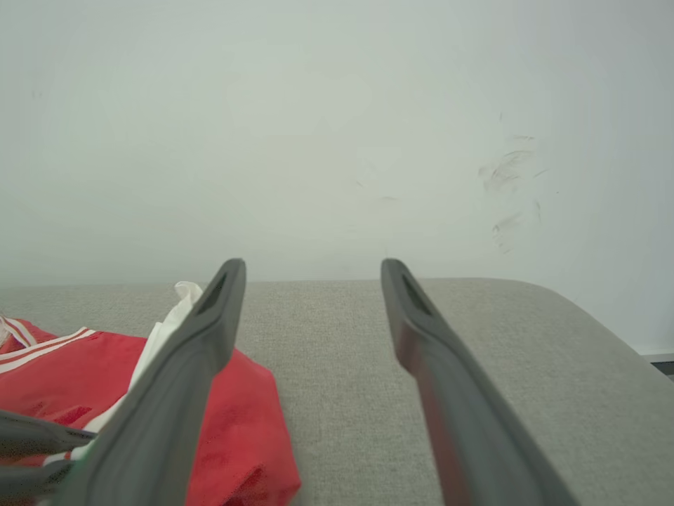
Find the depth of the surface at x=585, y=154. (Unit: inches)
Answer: approx. 22.5 in
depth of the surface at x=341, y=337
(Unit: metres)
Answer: approx. 0.333 m
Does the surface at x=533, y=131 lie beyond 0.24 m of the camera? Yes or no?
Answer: yes
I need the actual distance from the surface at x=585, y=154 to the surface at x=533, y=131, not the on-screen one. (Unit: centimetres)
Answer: approx. 10.1 cm
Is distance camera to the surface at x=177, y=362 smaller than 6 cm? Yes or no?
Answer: no
